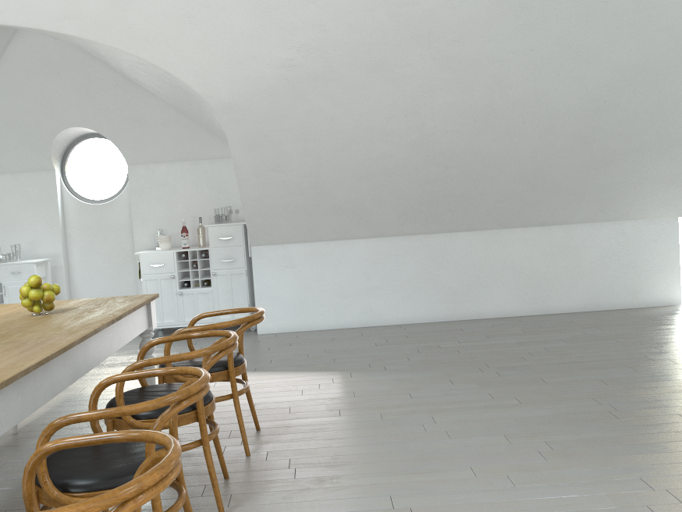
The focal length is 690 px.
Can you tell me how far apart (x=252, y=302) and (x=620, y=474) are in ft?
16.8

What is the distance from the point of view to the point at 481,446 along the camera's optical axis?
11.6 feet

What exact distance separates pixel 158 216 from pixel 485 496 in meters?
5.61

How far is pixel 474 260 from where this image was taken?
7.13 meters

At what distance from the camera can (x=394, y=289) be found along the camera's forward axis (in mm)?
7123

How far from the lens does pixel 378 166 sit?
6.12m

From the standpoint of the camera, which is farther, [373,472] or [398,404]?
[398,404]

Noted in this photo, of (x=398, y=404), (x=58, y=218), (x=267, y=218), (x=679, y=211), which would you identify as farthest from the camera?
(x=58, y=218)

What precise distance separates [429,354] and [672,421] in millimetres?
2202

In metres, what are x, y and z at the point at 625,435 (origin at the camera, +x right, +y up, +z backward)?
(1.45, -0.91, -3.58)

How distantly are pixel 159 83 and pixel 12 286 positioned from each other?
111 inches

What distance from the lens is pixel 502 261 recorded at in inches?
281

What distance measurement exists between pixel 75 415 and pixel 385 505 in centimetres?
143

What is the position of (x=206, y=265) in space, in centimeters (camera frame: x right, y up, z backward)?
(-152, -11, -775)

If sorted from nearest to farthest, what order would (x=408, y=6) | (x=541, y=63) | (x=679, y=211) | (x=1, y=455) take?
(x=1, y=455) < (x=408, y=6) < (x=541, y=63) < (x=679, y=211)

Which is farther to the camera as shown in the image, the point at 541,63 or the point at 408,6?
the point at 541,63

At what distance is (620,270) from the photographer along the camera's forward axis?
23.6 ft

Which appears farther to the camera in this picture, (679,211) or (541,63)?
(679,211)

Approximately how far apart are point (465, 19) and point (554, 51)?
795mm

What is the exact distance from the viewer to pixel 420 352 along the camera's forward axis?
5791mm

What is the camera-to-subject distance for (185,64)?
4958mm

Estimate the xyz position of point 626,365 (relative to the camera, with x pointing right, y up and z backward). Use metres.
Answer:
(2.01, -0.77, -4.96)

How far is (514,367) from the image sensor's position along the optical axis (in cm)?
511
